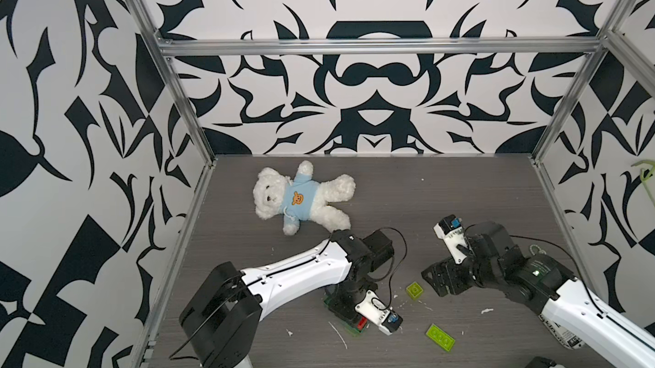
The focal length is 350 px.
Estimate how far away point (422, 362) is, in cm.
81.2
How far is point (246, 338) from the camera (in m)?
0.45
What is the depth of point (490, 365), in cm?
81.2
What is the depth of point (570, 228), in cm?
110.7
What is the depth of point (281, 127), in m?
1.18
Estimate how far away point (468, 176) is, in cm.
122.9
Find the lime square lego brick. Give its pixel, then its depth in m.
(414, 290), 0.902 m
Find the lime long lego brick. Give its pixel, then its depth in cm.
(438, 336), 84.2 cm
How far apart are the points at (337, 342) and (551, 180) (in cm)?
91.5
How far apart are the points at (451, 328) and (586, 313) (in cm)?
42.0
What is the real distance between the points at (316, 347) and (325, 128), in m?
0.68
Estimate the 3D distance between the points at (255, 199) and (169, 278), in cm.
32.6
